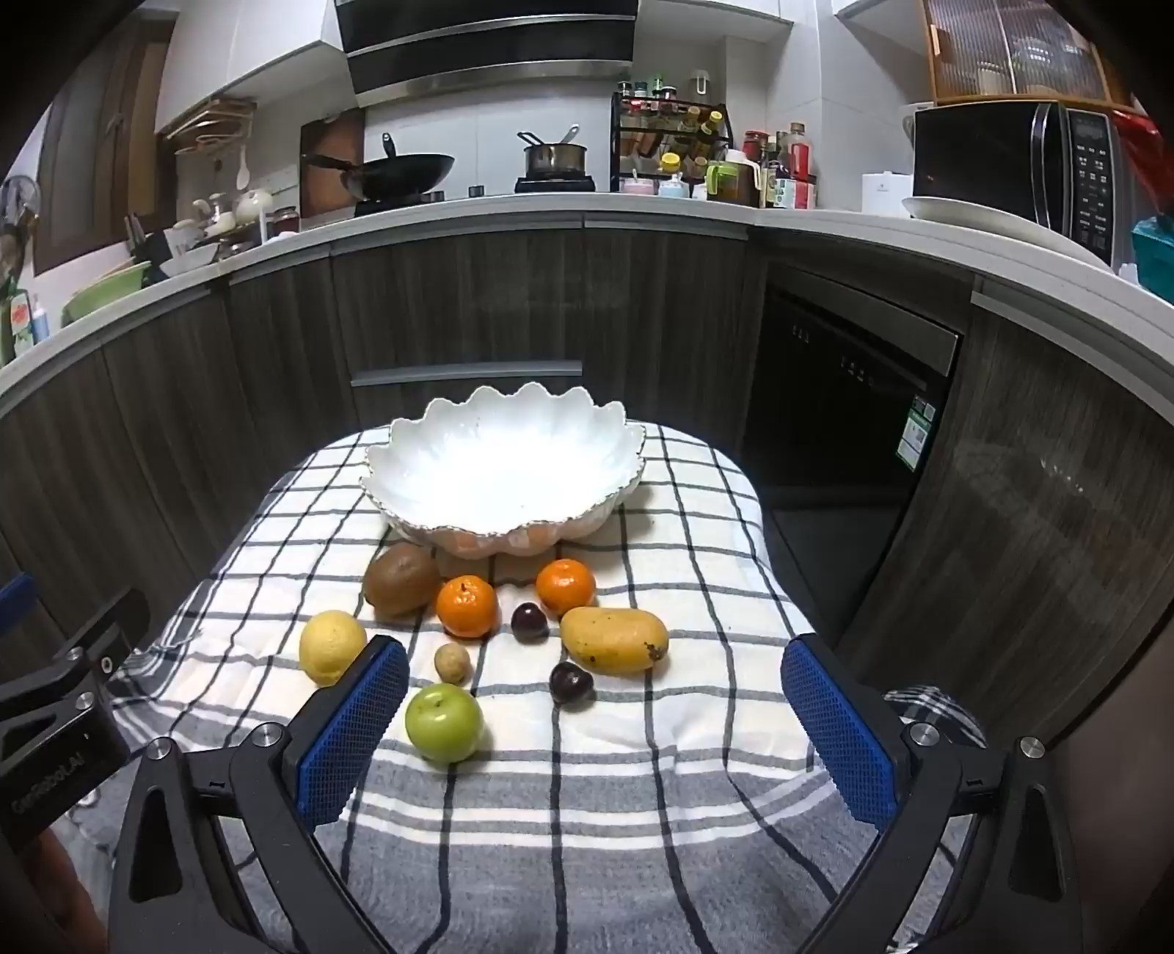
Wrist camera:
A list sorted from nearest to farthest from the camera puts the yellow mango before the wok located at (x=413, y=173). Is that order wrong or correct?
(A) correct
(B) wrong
(A) correct

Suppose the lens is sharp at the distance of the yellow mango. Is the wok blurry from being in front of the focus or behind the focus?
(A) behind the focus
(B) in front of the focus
(A) behind the focus

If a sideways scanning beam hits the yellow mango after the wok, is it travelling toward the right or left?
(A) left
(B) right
(B) right

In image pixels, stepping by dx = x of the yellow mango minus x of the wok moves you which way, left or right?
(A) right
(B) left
(A) right

